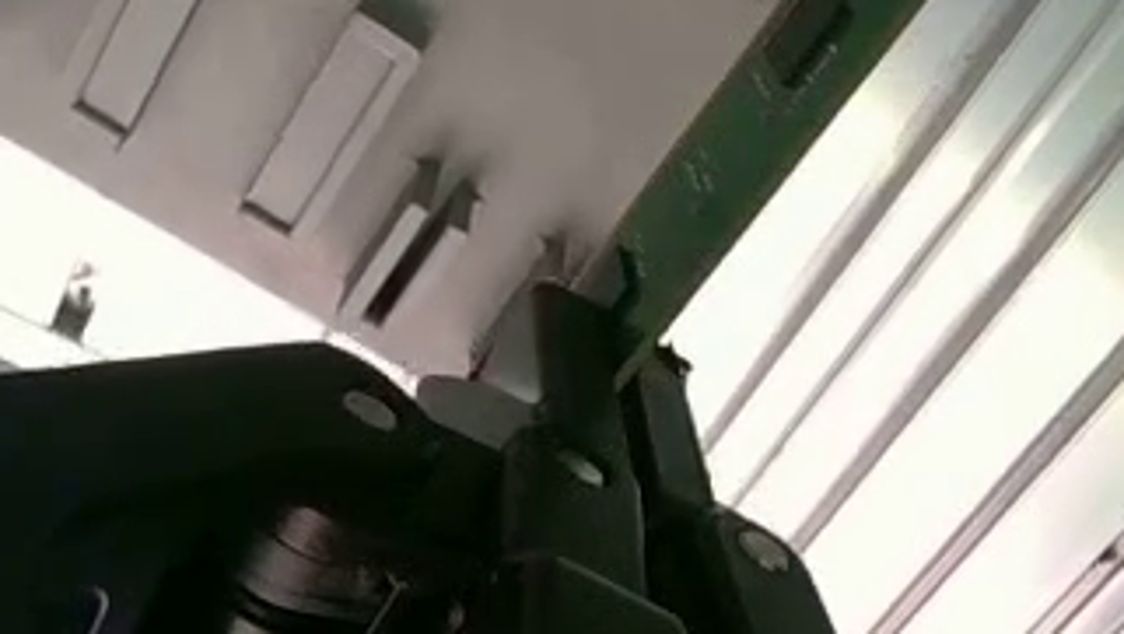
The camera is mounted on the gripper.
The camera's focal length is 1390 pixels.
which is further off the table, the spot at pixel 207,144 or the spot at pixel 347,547 the spot at pixel 347,547
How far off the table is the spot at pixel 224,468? approx. 231 millimetres
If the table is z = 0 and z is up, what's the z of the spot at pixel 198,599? approx. 228 millimetres
